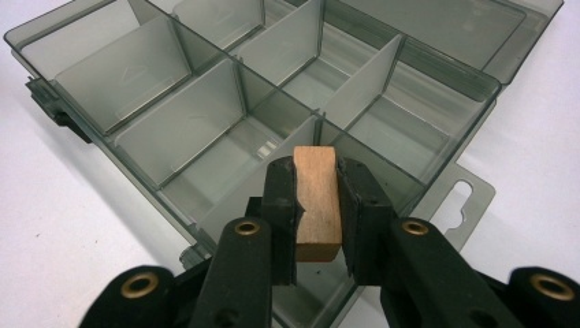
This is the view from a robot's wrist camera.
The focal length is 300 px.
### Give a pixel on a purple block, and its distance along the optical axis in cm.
Not in the image

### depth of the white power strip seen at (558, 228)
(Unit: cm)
Not in view

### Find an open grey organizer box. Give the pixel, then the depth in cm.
(205, 129), 14.7 centimeters

